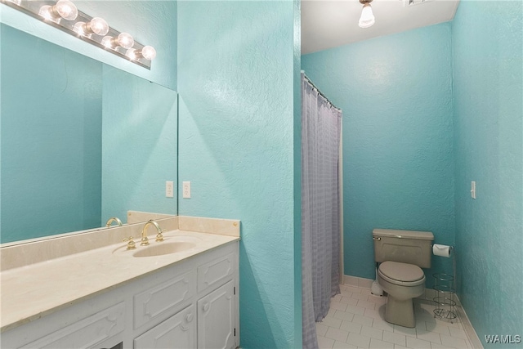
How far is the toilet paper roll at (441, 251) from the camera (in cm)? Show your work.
Edge pixels: (432, 249), (451, 252)
True span ~ 16.6 cm
Apparent span = sqrt((451 - 432)**2 + (252 - 249)**2) = 19 px
Focal length ~ 250 px
Depth = focal length * true span / apparent span = 250 * 16.6 / 19 = 218.4 cm
